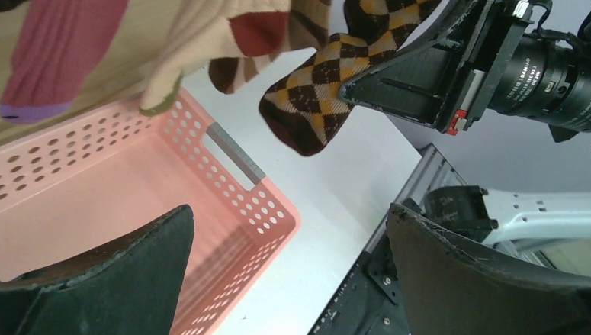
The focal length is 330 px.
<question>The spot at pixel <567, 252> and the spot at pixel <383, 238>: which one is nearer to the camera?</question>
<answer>The spot at pixel <383, 238></answer>
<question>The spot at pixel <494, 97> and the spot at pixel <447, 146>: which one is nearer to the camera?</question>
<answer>The spot at pixel <494, 97></answer>
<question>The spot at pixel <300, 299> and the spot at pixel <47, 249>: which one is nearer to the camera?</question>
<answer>The spot at pixel <47, 249></answer>
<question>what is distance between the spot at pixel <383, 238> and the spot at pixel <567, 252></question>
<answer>Roughly 53.2cm</answer>
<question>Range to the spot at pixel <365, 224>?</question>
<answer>Roughly 52.1cm</answer>
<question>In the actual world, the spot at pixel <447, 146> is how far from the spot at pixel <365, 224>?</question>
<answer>Roughly 35.2cm</answer>
